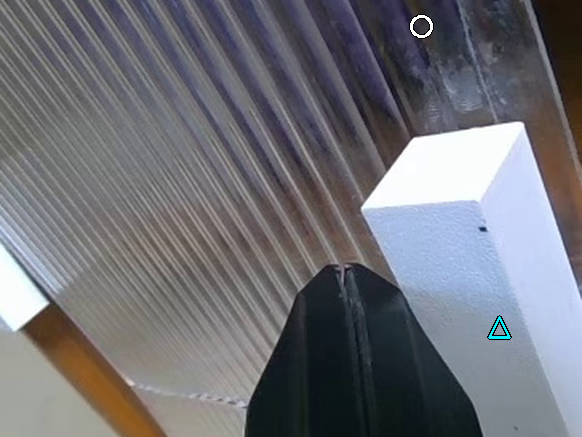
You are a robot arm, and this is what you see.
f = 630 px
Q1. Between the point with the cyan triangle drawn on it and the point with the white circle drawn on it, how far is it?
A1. ~0.049 m

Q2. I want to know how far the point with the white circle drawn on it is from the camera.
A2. ~0.102 m

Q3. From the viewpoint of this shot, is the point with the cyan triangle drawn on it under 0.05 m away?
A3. no

